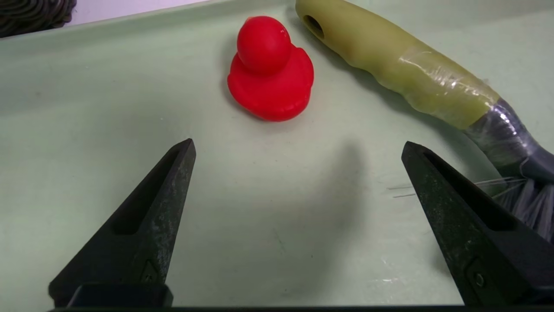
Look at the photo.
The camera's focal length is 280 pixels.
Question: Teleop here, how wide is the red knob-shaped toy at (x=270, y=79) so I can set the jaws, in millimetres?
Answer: 44

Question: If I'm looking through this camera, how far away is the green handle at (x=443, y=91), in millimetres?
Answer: 139

